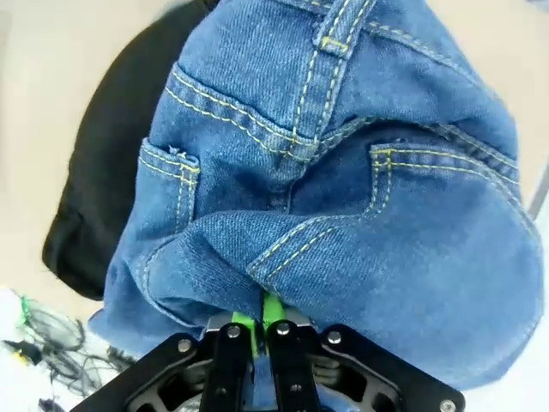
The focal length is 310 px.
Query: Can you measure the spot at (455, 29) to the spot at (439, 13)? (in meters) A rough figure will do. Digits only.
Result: 0.02
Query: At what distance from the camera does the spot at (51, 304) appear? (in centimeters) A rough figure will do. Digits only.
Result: 45
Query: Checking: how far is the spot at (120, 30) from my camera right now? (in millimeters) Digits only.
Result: 249
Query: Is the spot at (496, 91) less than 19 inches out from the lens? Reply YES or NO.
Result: YES
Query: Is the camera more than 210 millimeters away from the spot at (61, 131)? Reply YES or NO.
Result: YES
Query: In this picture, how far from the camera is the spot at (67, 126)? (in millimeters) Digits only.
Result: 298
